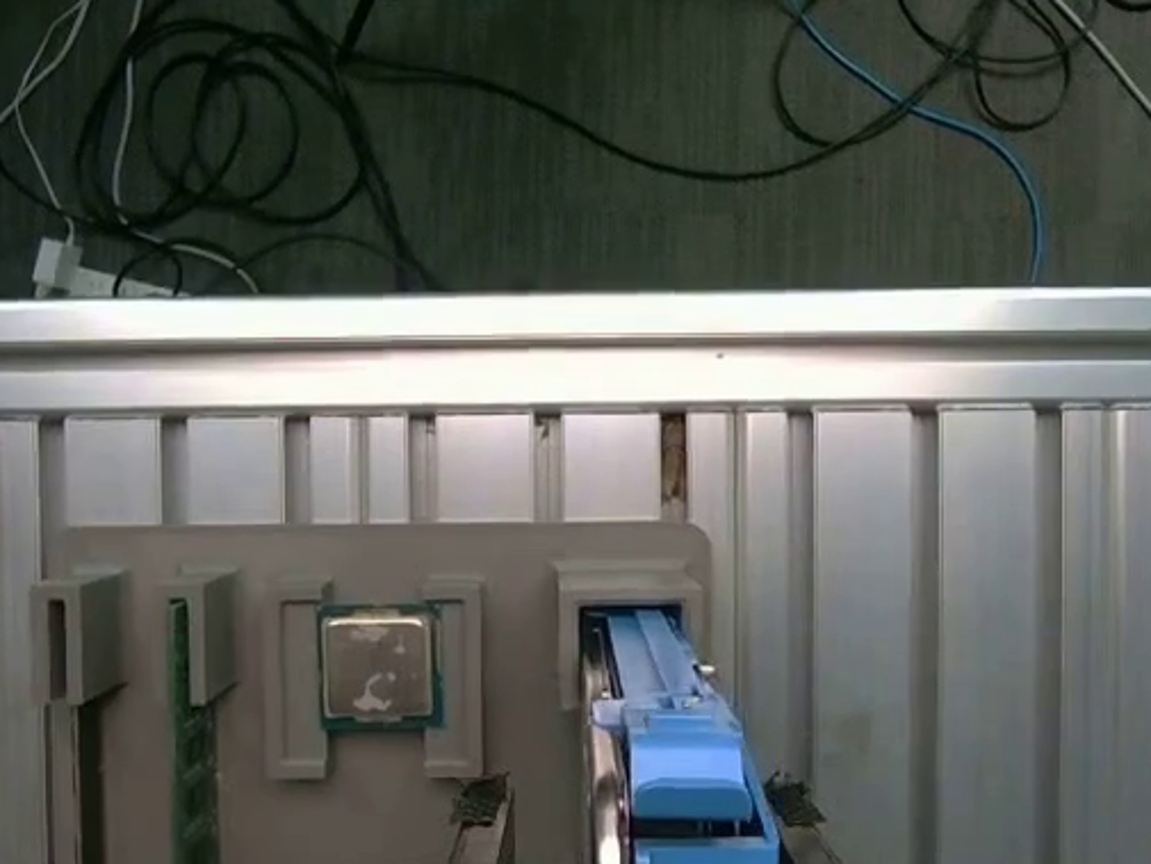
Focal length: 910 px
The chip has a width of 3.5cm.
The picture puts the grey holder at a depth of 26.3cm.
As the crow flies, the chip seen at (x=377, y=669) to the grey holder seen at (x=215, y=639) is 4.8cm.
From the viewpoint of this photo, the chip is 26.7cm away.
